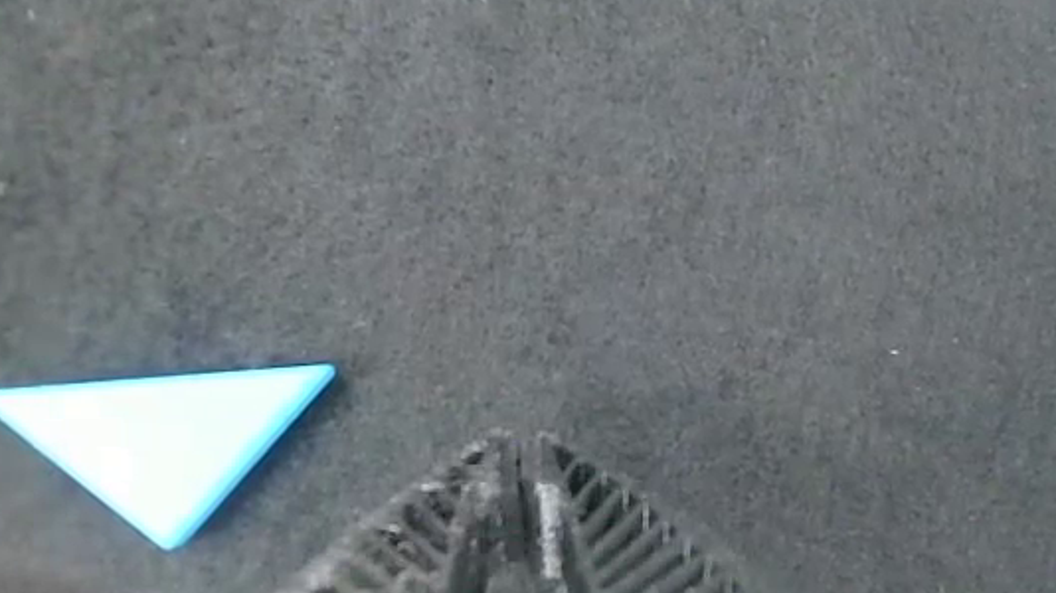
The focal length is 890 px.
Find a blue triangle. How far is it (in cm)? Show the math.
Position in the image: (161, 445)
Endpoints: (155, 378), (168, 548)
Apparent size = √((168 − 155)² + (548 − 378)²) = 170 px
Real size ≈ 2.4 cm
Distance from the camera = focal length × real size ÷ apparent size = 890 × 2.4 ÷ 170 = 12.6 cm
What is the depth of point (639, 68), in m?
0.153
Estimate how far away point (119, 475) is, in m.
0.127
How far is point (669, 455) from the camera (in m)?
0.148
